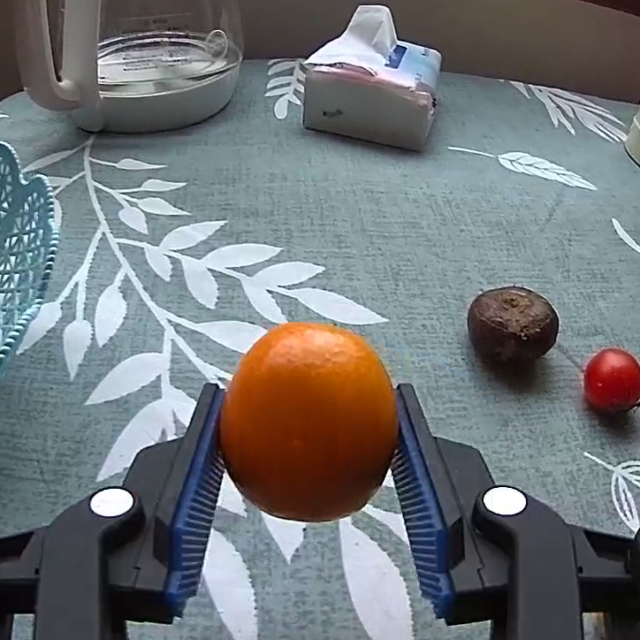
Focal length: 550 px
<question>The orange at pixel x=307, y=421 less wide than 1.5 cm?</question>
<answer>no</answer>
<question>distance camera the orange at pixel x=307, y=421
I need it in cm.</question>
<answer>Close to 9.6 cm.</answer>
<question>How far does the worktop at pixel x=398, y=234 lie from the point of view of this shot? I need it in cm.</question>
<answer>Roughly 28.6 cm.</answer>
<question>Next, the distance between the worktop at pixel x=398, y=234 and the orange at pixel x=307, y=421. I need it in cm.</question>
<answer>About 20.2 cm, straight-line.</answer>
